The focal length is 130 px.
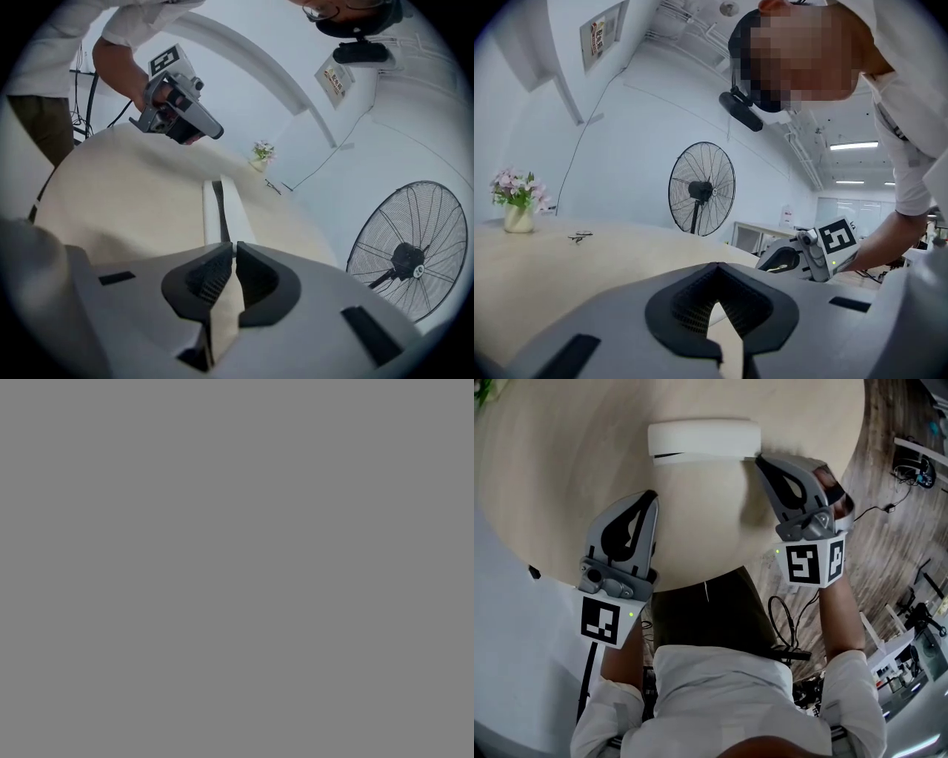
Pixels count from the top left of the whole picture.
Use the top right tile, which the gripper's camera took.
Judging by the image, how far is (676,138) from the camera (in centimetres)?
158.9

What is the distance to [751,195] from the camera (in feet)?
8.013

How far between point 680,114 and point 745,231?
7.490 feet

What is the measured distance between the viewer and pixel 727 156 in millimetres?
1156

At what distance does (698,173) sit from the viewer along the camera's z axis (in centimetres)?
104.2

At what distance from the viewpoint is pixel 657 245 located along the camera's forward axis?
42.9 cm

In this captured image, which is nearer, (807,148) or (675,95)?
(675,95)

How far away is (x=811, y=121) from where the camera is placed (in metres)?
2.672

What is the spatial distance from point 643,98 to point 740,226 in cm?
243.9

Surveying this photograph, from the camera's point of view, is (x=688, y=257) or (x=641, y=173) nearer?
(x=688, y=257)

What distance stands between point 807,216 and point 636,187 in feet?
21.236

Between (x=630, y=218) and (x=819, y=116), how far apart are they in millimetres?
4578

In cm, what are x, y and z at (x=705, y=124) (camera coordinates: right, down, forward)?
(-9.4, -100.3, 183.8)

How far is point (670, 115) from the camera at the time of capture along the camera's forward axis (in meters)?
1.529

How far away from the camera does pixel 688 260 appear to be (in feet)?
1.178

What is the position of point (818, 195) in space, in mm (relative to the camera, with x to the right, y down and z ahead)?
(5573, 209, 5242)

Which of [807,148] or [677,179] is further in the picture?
[807,148]
